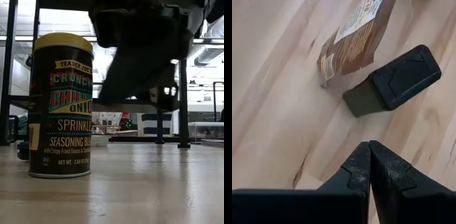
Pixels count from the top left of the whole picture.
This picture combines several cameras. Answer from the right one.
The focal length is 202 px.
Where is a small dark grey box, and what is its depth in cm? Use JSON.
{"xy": [392, 82], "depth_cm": 14.6}
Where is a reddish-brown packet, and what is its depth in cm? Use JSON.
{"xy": [356, 34], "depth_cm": 13.7}
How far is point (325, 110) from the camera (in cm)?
21.5
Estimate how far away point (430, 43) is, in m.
0.256
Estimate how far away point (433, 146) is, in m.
0.246
